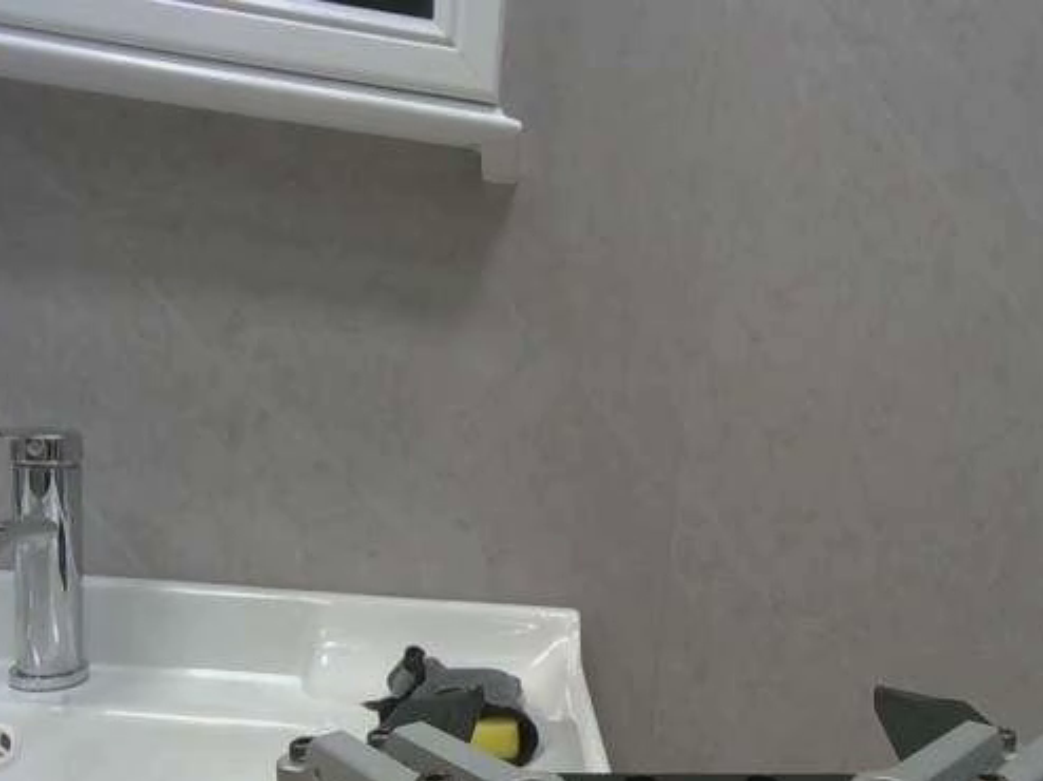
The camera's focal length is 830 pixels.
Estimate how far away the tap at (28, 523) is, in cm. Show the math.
Physical size ≈ 19.5 cm
Edges: (26, 430), (33, 692)
Apparent size = sqrt((33 - 26)^2 + (692 - 430)^2) = 262 px
Depth = focal length * physical size / apparent size = 830 * 19.5 / 262 = 61.8 cm
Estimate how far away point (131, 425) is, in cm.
67.8
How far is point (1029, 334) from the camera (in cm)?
80.1
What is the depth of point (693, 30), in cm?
72.3
